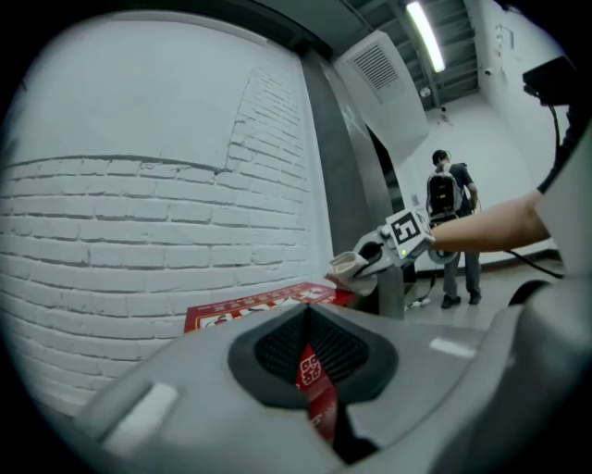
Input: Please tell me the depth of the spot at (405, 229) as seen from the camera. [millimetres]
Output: 233
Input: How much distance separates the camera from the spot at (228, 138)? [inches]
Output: 17.5
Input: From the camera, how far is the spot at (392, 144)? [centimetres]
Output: 244.1
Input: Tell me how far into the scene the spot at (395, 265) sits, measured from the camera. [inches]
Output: 10.3
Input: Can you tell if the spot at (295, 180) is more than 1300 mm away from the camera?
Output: No.
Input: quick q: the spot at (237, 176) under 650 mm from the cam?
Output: Yes.
